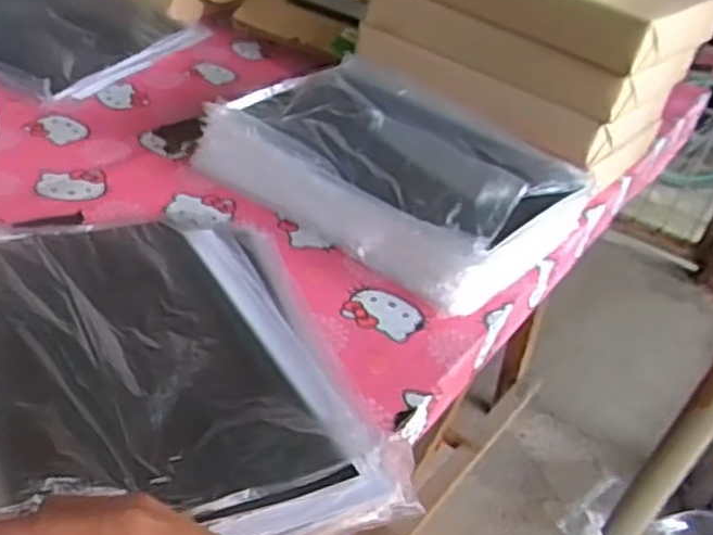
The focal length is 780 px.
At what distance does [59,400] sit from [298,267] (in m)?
0.349

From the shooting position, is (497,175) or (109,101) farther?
(109,101)

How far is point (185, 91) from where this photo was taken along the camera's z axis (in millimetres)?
1235

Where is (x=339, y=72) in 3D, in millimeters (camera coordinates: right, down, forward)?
(-28, -270, 1103)

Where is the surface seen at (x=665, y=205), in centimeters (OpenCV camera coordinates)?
(71.3, -14.2, 199.1)

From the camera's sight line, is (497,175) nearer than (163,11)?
Yes

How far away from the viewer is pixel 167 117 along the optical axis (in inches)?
45.61

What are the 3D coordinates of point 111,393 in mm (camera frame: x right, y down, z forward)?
(-196, 101, 597)

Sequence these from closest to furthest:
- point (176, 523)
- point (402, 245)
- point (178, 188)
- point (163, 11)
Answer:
point (176, 523) < point (402, 245) < point (178, 188) < point (163, 11)

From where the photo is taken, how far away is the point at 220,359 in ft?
2.217

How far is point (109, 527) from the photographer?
0.335 m

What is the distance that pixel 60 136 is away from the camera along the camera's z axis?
3.338ft

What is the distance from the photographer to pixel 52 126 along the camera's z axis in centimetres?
103.4

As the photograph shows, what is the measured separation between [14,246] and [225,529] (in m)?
0.375

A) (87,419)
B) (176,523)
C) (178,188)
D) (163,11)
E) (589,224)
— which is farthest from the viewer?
(163,11)

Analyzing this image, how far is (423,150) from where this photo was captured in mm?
958

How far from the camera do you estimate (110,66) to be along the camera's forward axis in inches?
46.94

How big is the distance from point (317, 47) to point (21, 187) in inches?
25.74

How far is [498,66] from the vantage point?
1.146 metres

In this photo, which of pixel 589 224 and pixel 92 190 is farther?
pixel 589 224

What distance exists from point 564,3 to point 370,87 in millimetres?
258

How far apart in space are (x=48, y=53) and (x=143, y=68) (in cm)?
14.9

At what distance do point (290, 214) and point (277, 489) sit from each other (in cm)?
44.4
